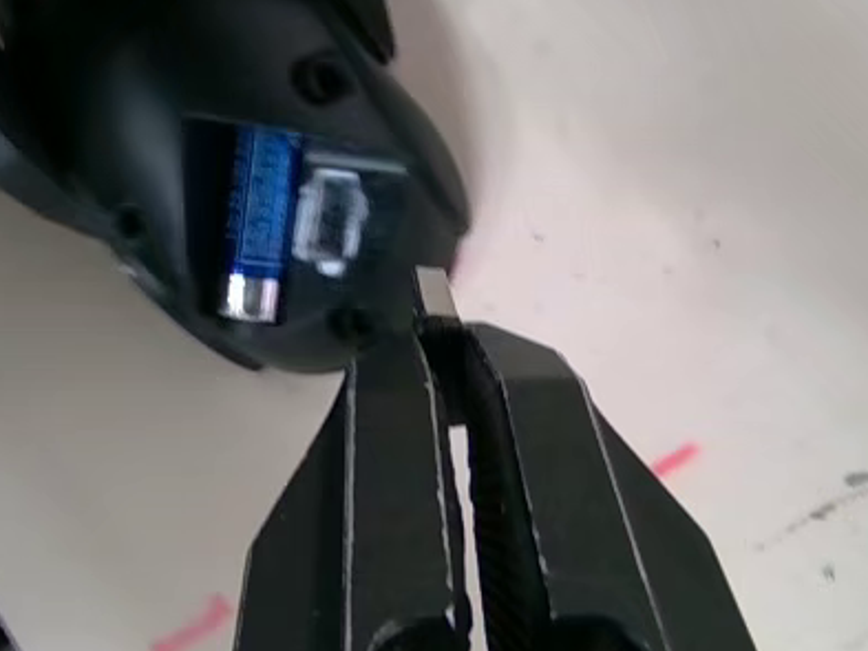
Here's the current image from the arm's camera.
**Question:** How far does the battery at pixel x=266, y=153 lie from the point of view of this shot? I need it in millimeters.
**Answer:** I'd say 152 mm.

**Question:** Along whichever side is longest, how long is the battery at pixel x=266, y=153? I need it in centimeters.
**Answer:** 4 cm end to end.

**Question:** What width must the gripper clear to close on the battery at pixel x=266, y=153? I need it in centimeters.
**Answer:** Looks like 1 cm.

